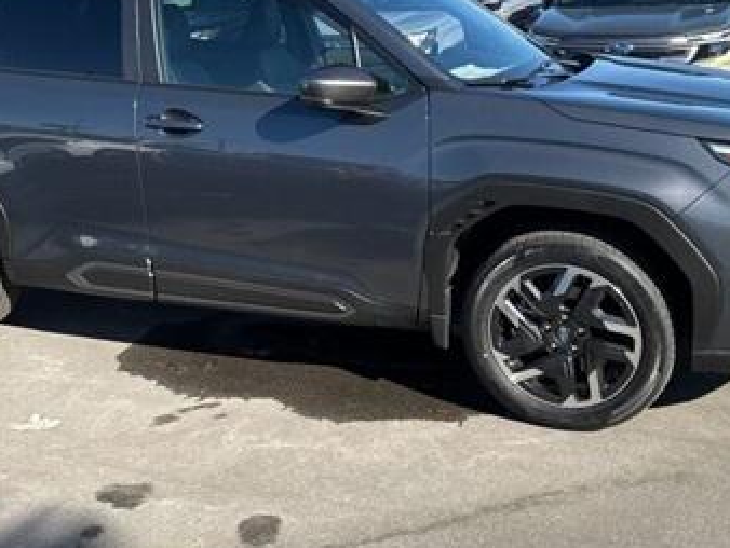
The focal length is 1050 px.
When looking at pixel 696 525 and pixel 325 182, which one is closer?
pixel 696 525

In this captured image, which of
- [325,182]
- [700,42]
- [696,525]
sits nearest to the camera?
[696,525]

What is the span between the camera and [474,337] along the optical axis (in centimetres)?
394

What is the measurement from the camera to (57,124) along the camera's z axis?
14.3 feet

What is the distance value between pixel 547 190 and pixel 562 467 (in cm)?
95

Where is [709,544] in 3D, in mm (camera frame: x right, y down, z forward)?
(1029, 805, 3213)

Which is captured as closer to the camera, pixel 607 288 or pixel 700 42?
pixel 607 288

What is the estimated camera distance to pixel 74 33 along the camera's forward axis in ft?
14.5

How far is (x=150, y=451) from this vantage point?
3.88 meters

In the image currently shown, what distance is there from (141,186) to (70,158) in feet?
1.18

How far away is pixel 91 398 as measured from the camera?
14.3ft

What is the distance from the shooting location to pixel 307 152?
12.9 feet

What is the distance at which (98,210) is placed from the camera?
14.4 feet

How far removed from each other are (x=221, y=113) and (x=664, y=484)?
2110mm

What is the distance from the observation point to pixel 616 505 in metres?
3.44

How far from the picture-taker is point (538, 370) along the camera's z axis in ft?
12.8

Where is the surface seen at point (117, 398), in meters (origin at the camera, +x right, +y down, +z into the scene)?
(-1.00, 0.50, 4.34)

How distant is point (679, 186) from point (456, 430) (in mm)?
1215

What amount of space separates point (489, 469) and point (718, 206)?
1.19m

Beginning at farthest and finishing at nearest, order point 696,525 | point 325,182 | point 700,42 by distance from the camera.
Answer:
point 700,42, point 325,182, point 696,525

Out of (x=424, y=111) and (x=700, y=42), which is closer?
(x=424, y=111)

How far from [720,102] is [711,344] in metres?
0.91

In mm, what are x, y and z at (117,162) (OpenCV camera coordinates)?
(-1006, -454, 4267)
